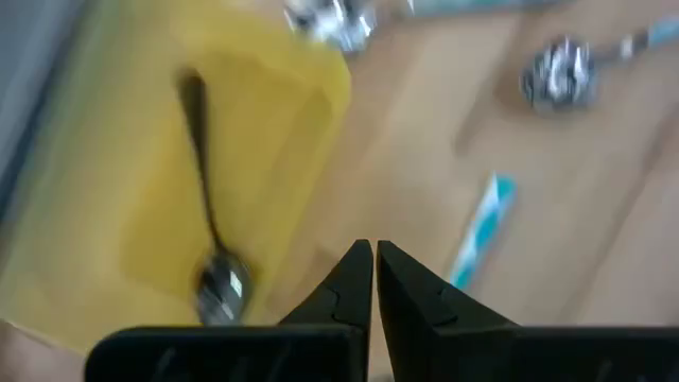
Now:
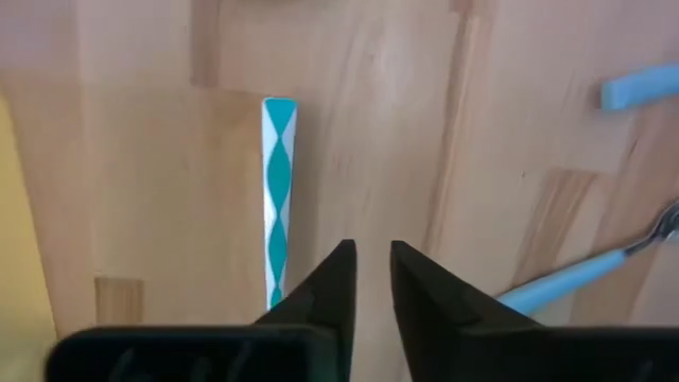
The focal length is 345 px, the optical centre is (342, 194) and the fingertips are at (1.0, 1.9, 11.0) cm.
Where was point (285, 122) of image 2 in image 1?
[506, 194]
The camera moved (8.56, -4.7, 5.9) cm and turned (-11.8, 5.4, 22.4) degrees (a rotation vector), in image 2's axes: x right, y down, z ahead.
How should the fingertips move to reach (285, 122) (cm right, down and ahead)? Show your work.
Same point in image 1: (506, 194)
Lens distortion: small
With the camera's turn undone = (506, 194) rotated by (11.8, -5.4, -22.4) degrees = (448, 68)
Shift in x = 448 - 285 = 163 px
Pixels from centre = 448 - 342 = 106 px
Depth = (focal length · move right - pixels from centre · move ahead) / shift = (345 · 8.56 - 106 · 5.9) / 163 = (2953.2 - 625.4) / 163 = 2327.8 / 163 = 14.3 cm
Right of the camera = (x - centre x) · depth / focal length = (285 - 342) · 14.3 / 345 = -2.4 cm
Down from the camera = (y - centre y) · depth / focal length = (122 - 194) · 14.3 / 345 = -3.0 cm
From the fingertips = (right, down, depth) - fingertips = (-2.4, -3.0, 14.3) - (1.0, 1.9, 11.0) = (-3.4, -4.9, 3.3) cm
Would the fingertips close on that exact spot? no
